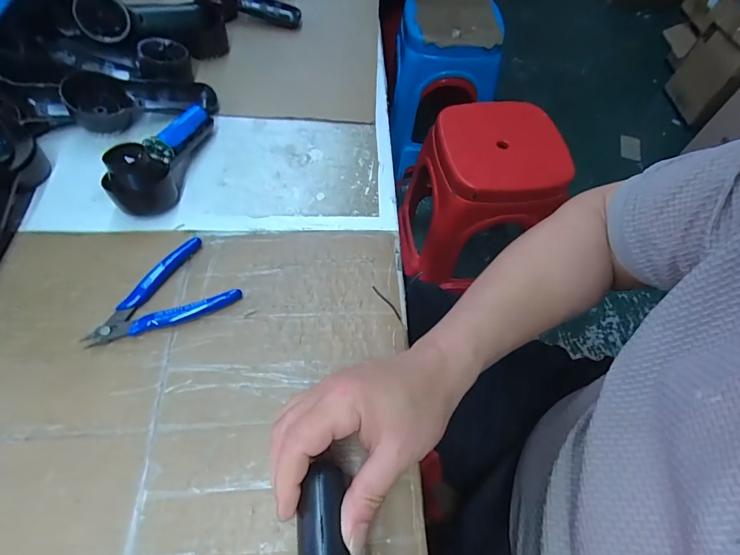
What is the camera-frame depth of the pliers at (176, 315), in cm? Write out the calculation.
Edges: (82, 339), (192, 256)
Physical size across the view ≈ 12.0 cm
Size in pixels = sqrt((192 - 82)^2 + (339 - 256)^2) = 138 px
Focal length ≈ 390 px
Depth = focal length * physical size / size in pixels = 390 * 12.0 / 138 = 33.9 cm
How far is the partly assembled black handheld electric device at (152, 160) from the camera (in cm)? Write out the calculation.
Edges: (101, 184), (213, 126)
Physical size across the view ≈ 13.1 cm
Size in pixels = sqrt((213 - 101)^2 + (184 - 126)^2) = 126 px
Depth = focal length * physical size / size in pixels = 390 * 13.1 / 126 = 40.5 cm
